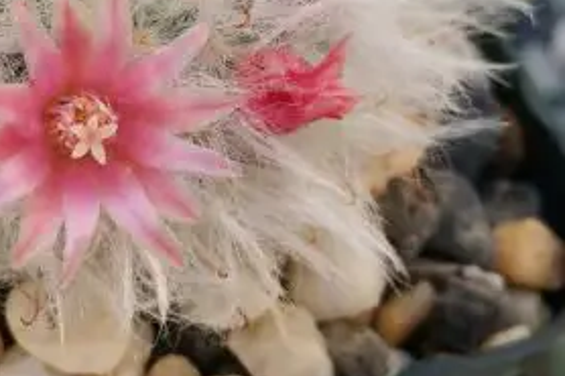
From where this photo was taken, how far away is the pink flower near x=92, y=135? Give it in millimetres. around 166 mm
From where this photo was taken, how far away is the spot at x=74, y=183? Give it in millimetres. around 168 mm
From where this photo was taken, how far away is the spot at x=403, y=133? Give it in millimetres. around 193 mm
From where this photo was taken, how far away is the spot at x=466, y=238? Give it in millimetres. around 210 mm
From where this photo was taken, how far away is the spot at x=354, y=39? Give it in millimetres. around 187 mm
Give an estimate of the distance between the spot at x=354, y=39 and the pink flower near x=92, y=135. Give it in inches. around 1.2 in
